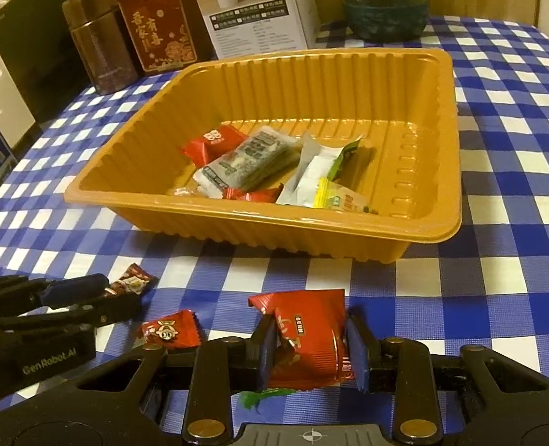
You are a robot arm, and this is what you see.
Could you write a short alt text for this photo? A robot gripper is positioned around a wrapped item in front of a plastic tray holding a few small packets.
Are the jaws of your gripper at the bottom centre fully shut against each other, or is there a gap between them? There's a gap between them
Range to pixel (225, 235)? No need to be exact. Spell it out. twenty-four centimetres
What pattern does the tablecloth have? Blue and white checks
